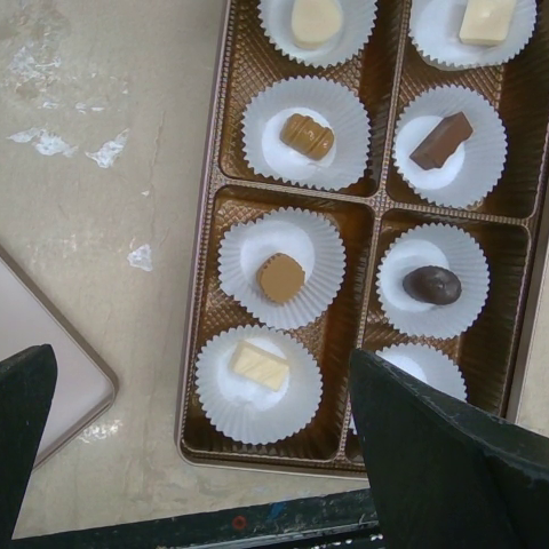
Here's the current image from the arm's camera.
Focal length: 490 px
[request] To drag the empty cup away from the tan round, should I pull it leftward in the picture?
[reply] no
[request] Suppose the empty cup is pushed on its right side, camera view. Does it slide toward the white block at [261, 366]?
[reply] yes
[request] If a gradient fades the image to black at its bottom edge, which of the white block at [261, 366] or the tan round would be dimmed more?
[reply] the white block
